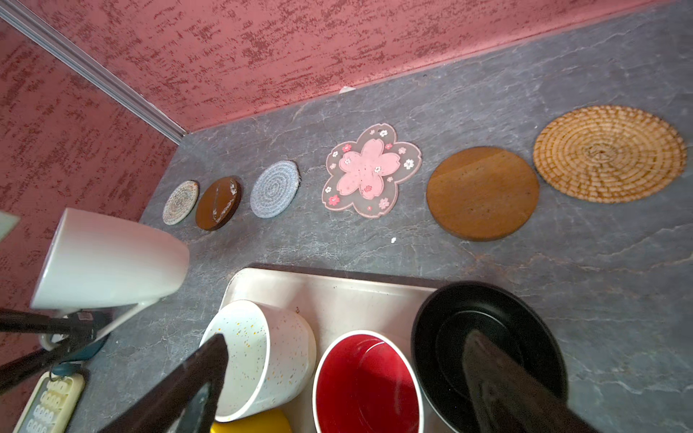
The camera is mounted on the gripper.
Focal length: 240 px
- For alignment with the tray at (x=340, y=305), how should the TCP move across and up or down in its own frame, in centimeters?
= left 0.3 / down 13.8
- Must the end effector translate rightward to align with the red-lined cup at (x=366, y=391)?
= yes
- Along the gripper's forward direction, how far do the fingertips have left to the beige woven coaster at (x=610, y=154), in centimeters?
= 17.6
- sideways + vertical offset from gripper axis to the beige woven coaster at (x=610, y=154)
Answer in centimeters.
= right 26.2 / up 2.9
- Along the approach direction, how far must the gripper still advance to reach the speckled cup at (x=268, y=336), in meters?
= 0.082
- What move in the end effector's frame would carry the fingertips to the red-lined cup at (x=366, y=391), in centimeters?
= right 2.3 / down 16.3 / forward 7.6
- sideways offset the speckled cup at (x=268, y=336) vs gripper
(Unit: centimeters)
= left 6.6
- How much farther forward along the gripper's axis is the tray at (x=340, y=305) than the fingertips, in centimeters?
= 15.3
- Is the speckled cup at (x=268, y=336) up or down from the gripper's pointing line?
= down
